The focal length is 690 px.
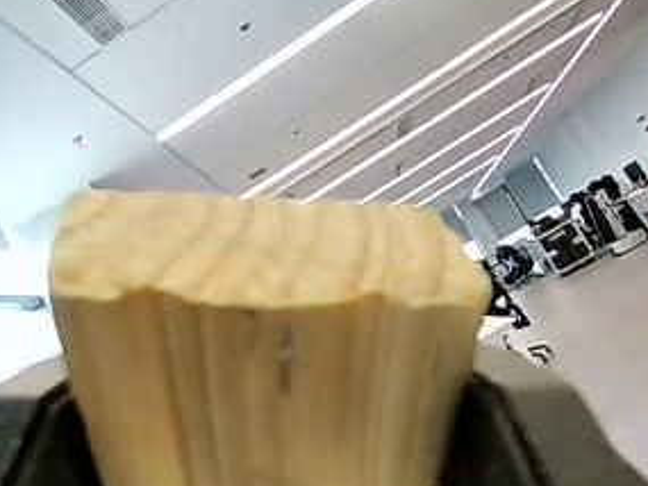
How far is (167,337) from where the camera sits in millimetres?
68

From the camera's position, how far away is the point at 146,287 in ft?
0.22

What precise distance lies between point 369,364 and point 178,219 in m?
0.03

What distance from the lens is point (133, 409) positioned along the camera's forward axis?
0.07 metres

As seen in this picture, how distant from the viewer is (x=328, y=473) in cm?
7.7

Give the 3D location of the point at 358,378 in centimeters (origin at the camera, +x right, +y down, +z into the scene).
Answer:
(0.4, 1.4, 7.2)

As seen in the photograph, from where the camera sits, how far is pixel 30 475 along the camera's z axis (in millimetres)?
65

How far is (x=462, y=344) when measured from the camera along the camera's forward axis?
7.5cm

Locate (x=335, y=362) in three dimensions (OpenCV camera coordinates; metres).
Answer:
(0.001, 0.013, 0.071)

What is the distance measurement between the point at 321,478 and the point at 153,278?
30mm

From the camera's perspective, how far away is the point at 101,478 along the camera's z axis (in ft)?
0.26

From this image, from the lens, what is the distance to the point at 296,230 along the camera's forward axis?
3.20 inches

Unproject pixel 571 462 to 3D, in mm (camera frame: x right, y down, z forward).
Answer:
(23, 21, 65)

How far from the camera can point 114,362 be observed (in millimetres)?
70
